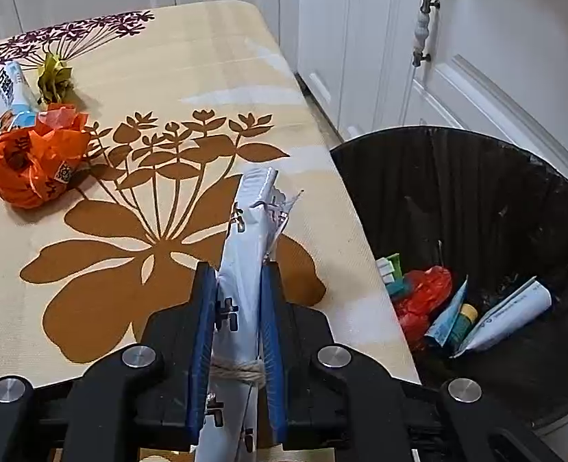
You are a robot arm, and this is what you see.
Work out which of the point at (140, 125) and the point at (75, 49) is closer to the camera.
point at (140, 125)

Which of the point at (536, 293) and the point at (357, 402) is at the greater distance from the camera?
point at (536, 293)

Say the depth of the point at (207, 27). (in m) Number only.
0.321

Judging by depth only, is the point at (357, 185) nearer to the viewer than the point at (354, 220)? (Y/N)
N.

